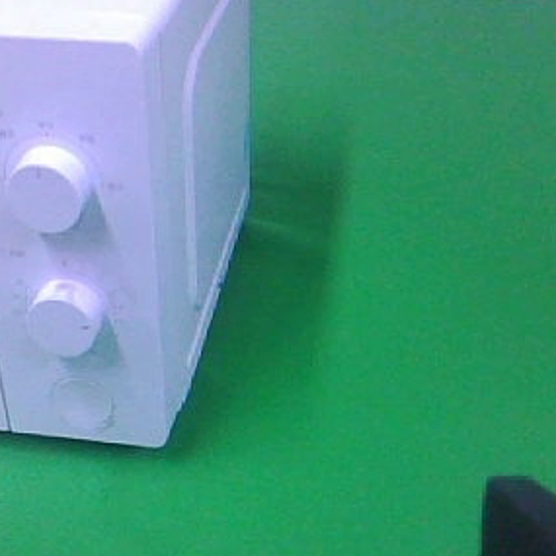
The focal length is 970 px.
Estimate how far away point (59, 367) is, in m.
0.512
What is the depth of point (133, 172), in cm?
43.8
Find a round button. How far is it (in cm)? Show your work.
Position in the image: (47, 184)
Endpoints: (29, 224), (66, 151)
Size in pixels = sqrt((66 - 29)^2 + (224 - 151)^2) = 82 px
Physical size: about 3.8 cm
Distance = focal length * physical size / size in pixels = 970 * 3.8 / 82 = 45.0 cm
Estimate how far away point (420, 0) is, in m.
1.138
